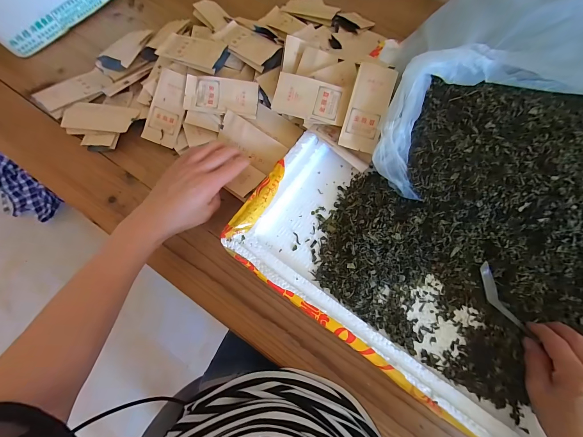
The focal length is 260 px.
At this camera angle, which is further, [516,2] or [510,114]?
[516,2]

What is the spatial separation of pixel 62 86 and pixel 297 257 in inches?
18.16

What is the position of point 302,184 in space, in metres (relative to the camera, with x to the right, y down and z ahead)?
(0.016, -0.050, 0.386)

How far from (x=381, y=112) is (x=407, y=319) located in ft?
0.905

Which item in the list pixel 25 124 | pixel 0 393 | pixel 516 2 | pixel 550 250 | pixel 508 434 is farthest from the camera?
pixel 25 124

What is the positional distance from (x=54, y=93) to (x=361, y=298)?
554 millimetres

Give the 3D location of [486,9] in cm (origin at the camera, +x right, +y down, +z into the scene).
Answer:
(27.4, -29.4, 36.7)

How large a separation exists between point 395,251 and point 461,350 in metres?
0.145

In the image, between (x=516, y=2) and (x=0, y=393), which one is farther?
(x=516, y=2)

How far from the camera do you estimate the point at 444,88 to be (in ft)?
1.187

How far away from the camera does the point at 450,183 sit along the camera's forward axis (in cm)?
31.7

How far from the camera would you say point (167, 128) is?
0.403 m

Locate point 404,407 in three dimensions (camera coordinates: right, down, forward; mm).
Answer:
(143, 239, 330)

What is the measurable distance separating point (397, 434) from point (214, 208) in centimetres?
36.8

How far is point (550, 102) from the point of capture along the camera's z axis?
1.111 ft

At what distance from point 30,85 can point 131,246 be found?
402mm

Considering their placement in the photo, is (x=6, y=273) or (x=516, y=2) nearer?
(x=516, y=2)

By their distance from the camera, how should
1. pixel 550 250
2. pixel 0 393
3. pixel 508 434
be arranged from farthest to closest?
pixel 550 250 → pixel 508 434 → pixel 0 393

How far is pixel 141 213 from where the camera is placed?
0.293 metres

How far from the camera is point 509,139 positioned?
314 mm

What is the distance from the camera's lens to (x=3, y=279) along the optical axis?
86.9cm

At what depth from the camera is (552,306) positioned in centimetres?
33.8

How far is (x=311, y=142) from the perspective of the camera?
0.381m
